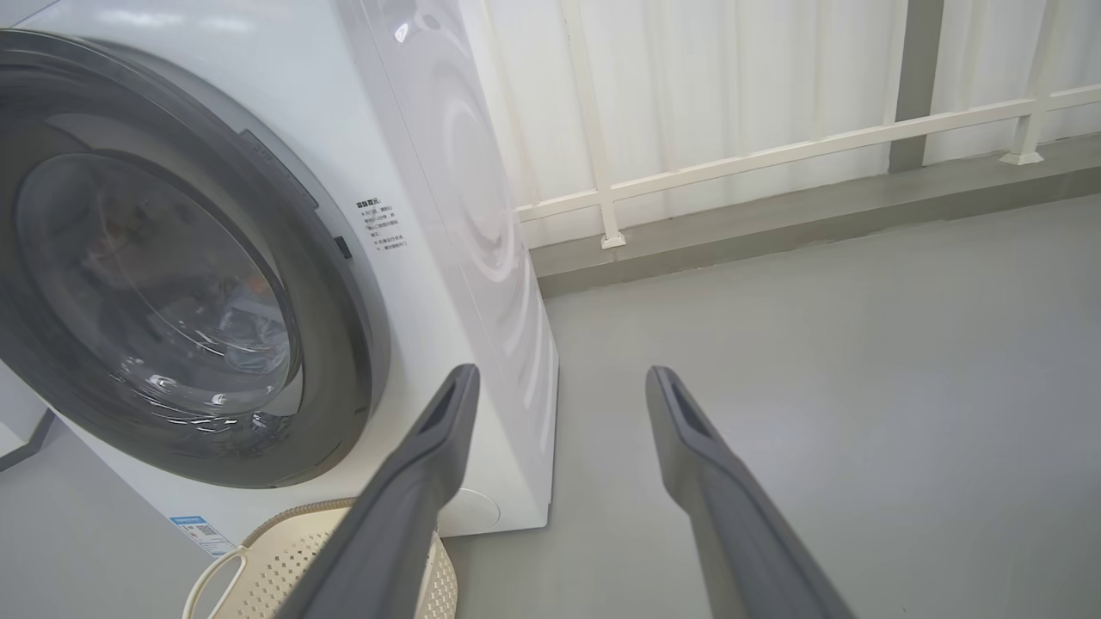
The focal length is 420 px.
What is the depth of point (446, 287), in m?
0.414
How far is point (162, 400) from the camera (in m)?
0.508
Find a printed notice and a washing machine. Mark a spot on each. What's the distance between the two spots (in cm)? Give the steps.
Printed notice: at (380, 217), depth ~ 37.7 cm
Washing machine: at (265, 263), depth ~ 37.0 cm
Gap in the image plane ~ 10.9 cm
Depth gap = 37.7 - 37.0 = 0.7 cm
Straight-line distance = sqrt(gap in the image plane**2 + depth gap**2) = sqrt(10.9**2 + 0.7**2) = 10.9 cm
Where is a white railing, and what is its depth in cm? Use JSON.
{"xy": [617, 192], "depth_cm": 126.7}
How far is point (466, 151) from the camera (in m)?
0.549
